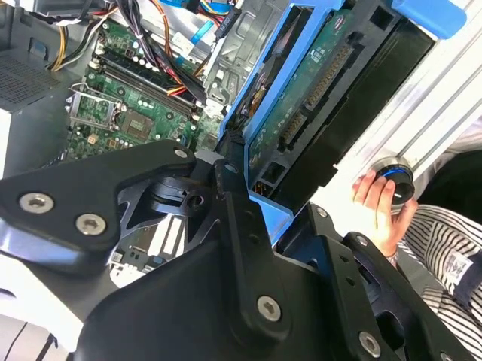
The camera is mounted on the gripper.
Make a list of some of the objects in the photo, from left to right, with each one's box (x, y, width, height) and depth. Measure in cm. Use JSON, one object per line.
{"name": "green motherboard", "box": [66, 21, 155, 139], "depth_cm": 43.9}
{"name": "green motherboard", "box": [249, 10, 103, 164], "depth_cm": 12.0}

